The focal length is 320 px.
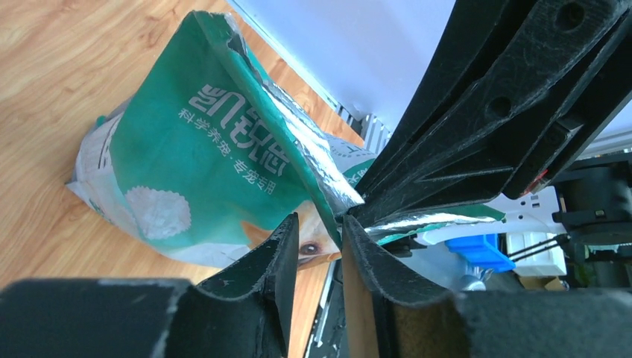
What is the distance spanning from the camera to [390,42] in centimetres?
62.9

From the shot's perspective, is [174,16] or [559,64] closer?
[559,64]

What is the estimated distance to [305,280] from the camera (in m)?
0.53

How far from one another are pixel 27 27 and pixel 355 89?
0.56 metres

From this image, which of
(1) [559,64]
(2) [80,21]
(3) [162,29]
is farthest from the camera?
(3) [162,29]

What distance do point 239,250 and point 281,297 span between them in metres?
0.16

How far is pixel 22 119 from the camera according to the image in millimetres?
326

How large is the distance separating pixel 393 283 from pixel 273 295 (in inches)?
1.09

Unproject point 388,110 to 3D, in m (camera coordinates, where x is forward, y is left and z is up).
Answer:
(0.771, -0.160, 0.170)

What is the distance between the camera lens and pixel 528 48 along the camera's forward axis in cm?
10.7

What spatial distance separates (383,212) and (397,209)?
0.01 meters

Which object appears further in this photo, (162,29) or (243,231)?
(162,29)

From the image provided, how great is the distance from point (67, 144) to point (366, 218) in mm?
362

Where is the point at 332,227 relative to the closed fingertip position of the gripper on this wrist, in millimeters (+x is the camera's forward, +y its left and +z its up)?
(1, -6, -4)

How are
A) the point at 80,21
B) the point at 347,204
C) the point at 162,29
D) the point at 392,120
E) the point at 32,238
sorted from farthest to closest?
the point at 392,120 > the point at 162,29 > the point at 80,21 > the point at 32,238 > the point at 347,204

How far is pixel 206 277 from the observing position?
418mm

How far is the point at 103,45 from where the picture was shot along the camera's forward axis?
39.7 centimetres

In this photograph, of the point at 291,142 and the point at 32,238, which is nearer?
the point at 291,142

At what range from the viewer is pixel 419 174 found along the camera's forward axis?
0.14 m

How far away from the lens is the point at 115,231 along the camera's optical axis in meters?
0.36

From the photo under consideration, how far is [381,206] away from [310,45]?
2.004 feet

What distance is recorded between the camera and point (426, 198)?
16.4 centimetres

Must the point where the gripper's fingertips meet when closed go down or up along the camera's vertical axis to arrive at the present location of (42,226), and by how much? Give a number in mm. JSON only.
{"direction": "down", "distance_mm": 27}

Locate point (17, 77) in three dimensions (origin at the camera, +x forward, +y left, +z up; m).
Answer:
(0.332, 0.316, 0.109)

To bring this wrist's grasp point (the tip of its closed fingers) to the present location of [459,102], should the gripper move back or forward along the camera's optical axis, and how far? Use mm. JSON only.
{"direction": "back", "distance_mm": 21}

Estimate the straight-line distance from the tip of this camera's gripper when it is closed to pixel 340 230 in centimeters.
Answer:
1.1

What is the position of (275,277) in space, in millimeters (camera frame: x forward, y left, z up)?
(80, 11, -23)
